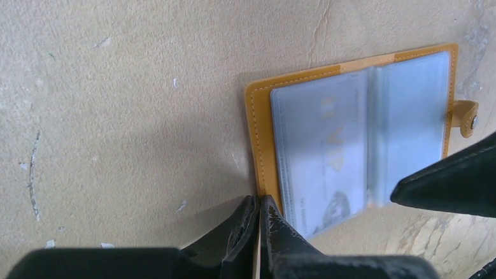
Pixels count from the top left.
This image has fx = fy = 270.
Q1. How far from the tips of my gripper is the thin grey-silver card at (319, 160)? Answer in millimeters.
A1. The fingertips are 41 millimetres from the thin grey-silver card at (319, 160).

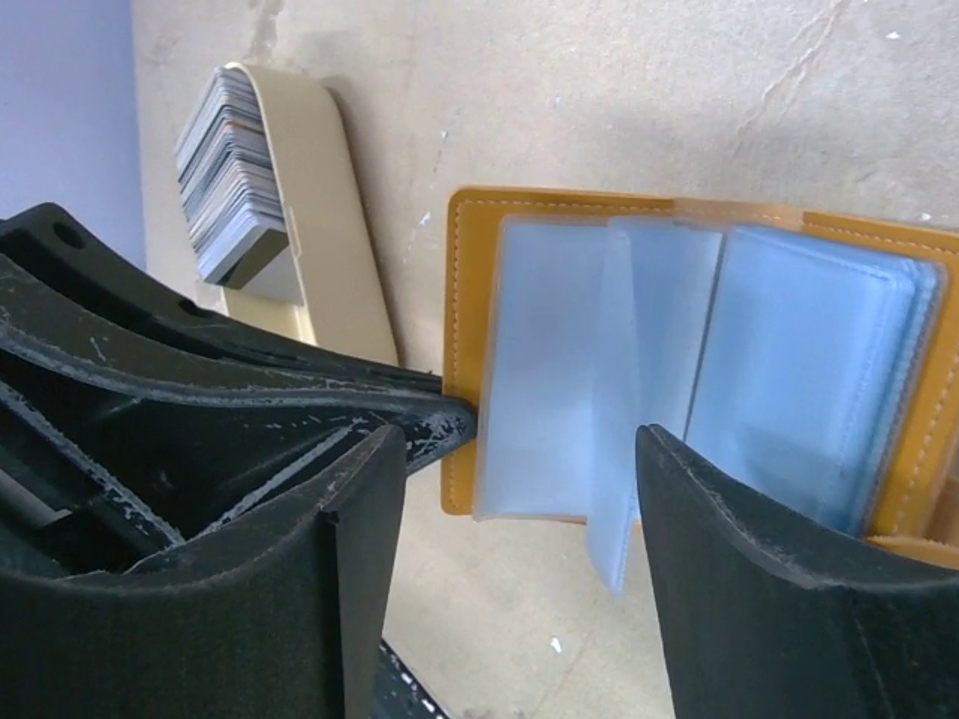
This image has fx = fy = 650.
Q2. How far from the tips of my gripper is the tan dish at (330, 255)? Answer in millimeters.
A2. The fingertips are 177 millimetres from the tan dish at (330, 255).

